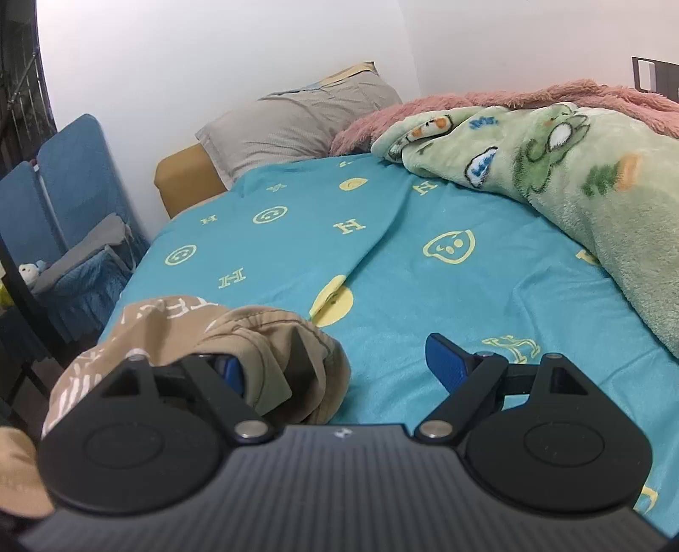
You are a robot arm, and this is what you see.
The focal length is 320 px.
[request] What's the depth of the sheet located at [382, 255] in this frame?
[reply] 40.1cm.
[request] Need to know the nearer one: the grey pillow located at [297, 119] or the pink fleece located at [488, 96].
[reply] The pink fleece.
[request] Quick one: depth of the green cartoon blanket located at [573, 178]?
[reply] 27.5cm.
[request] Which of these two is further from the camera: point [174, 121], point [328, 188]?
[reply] Point [174, 121].
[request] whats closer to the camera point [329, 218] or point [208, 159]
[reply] Point [329, 218].
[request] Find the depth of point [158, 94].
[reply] 89.5cm.
